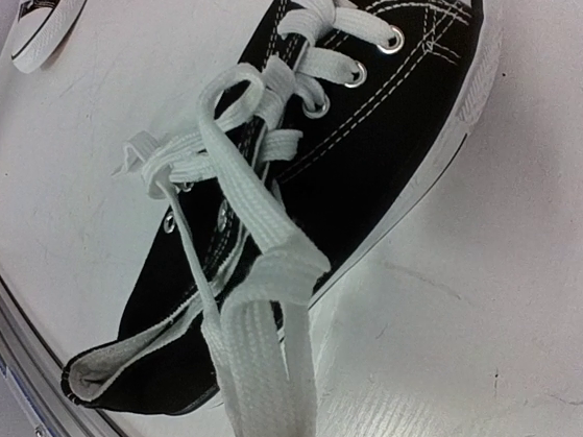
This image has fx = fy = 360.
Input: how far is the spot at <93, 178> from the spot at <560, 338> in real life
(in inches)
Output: 10.6 inches.
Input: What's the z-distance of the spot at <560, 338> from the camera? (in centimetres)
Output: 9.8 centimetres.
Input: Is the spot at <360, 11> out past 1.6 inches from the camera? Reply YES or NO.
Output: YES.
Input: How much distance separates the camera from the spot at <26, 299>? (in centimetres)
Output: 26.5 centimetres.
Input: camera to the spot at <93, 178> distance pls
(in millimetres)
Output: 218 millimetres.
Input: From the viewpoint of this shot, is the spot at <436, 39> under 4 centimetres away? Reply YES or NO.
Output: NO.
